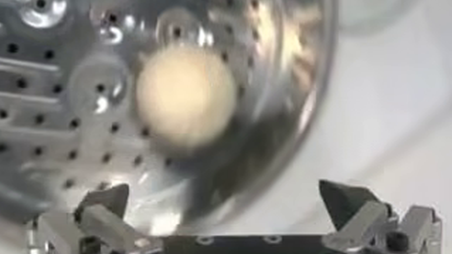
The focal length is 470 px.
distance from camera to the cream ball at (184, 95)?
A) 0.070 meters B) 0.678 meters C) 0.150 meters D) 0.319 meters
D) 0.319 meters
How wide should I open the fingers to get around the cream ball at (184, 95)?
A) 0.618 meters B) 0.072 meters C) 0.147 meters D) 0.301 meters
B) 0.072 meters
